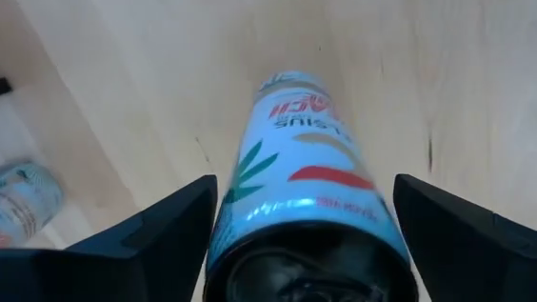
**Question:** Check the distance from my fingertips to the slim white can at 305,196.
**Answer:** Roughly 35 millimetres.

